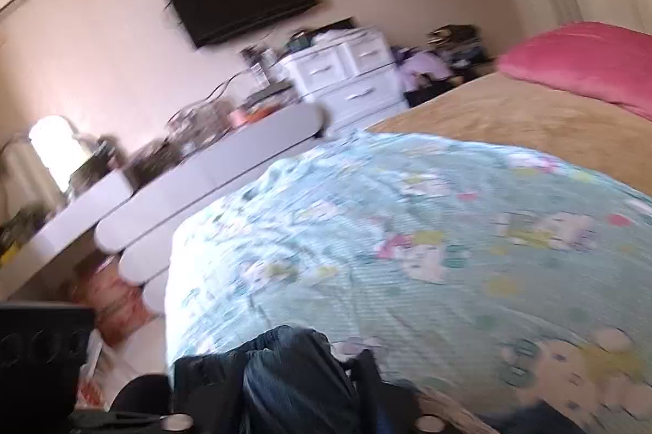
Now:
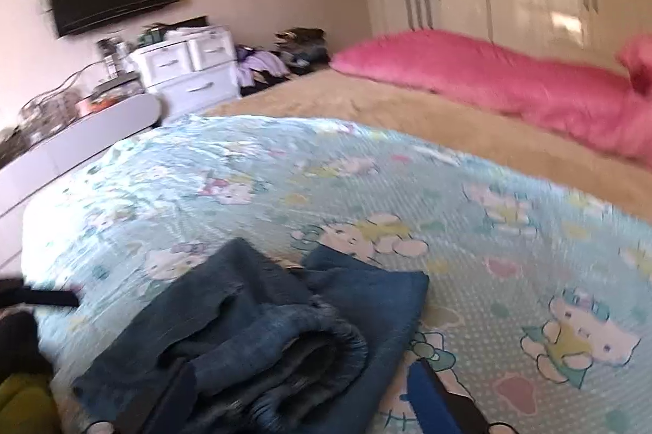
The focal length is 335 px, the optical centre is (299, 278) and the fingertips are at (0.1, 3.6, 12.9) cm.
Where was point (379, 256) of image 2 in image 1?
[604, 414]
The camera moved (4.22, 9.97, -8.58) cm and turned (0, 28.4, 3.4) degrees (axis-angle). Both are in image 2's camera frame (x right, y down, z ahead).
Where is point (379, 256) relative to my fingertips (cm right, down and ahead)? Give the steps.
Match in image 1: (604, 414)
Lens distortion: too large to triangulate
Depth by eye ≈ 30.3 cm
Right of the camera ≈ 7.4 cm
Down from the camera ≈ -2.1 cm
From the fingertips = (right, down, depth) − fingertips = (7.4, -2.1, 30.3) − (0.1, 3.6, 12.9) = (7.3, -5.7, 17.4) cm
Would the fingertips close on that exact spot? no
